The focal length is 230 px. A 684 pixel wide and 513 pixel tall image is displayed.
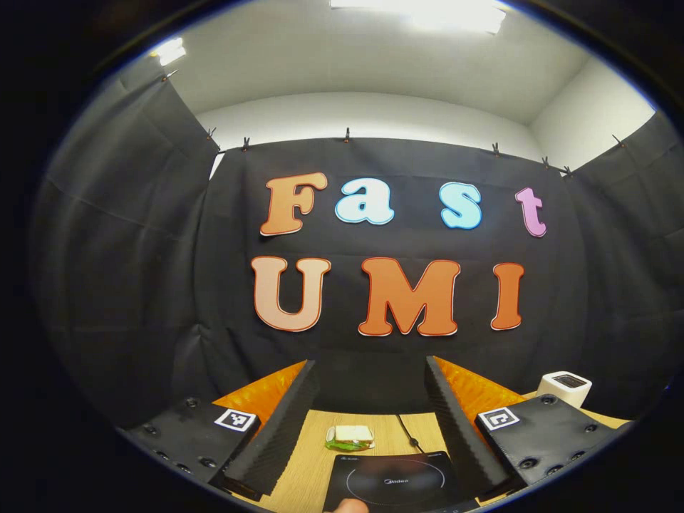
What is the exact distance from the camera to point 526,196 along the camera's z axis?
741 millimetres

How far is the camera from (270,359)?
77.4 centimetres

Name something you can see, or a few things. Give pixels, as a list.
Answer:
- cable (411, 438)
- cooktop (389, 483)

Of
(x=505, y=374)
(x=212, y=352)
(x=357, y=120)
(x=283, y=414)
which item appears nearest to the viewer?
(x=283, y=414)

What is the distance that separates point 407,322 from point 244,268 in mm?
667

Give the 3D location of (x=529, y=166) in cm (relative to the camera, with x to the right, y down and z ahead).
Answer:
(90.6, -51.6, 74.8)

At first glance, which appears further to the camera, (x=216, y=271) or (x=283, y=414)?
(x=216, y=271)

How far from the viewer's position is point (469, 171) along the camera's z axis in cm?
80.5

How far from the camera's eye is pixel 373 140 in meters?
0.913

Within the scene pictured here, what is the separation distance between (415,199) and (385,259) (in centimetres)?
29.5

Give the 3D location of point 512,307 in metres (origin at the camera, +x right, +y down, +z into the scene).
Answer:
(0.596, 0.207, 0.619)

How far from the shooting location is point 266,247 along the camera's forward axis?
87.4cm

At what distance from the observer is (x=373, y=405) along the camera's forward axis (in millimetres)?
678

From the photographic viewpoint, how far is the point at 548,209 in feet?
2.263

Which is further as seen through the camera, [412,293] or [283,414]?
[412,293]

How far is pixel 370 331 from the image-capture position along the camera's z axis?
28.86 inches

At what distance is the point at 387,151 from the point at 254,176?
2.074 feet

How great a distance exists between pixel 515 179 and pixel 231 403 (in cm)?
117.6
